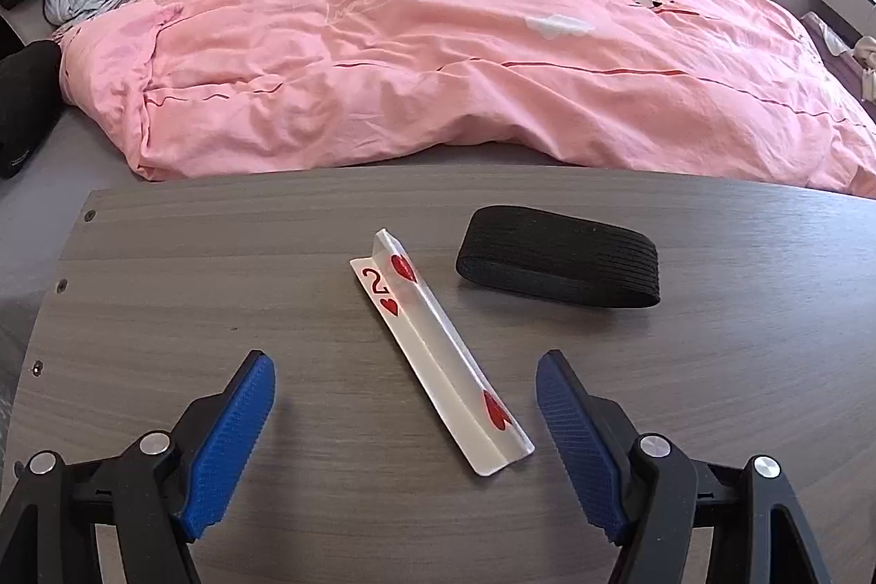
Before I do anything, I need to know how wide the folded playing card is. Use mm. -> 17
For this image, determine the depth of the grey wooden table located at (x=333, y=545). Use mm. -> 102
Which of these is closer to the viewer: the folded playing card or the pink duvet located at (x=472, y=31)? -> folded playing card
